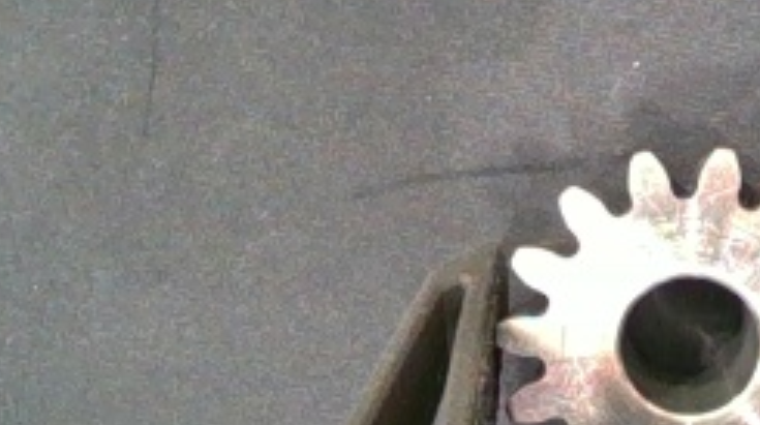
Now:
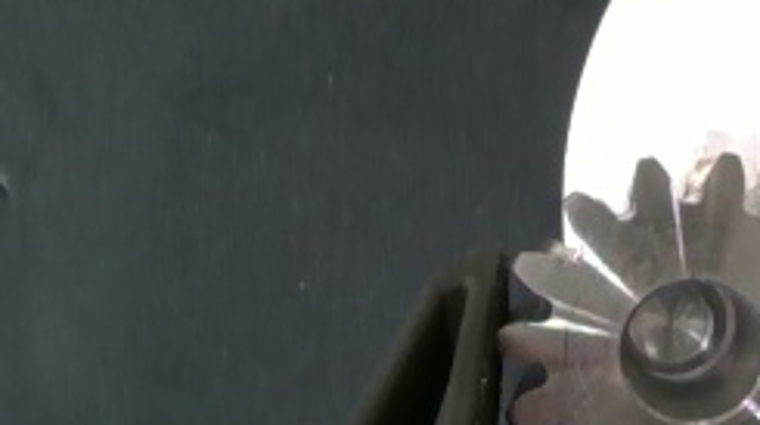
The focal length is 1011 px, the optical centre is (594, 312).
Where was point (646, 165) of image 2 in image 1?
moved
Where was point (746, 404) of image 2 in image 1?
moved
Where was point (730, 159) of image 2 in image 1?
moved
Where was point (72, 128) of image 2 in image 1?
out of view
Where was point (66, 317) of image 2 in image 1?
out of view
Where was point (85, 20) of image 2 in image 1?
out of view
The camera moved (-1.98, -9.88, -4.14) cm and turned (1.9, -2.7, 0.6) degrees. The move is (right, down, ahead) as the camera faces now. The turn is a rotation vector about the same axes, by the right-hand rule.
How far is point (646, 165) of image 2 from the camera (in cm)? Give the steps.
Match in image 1: it moved, so can't triangulate
Depth by eye ≈ 10.6 cm
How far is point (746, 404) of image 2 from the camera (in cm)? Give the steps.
Match in image 1: it moved, so can't triangulate
Depth by eye ≈ 10.5 cm
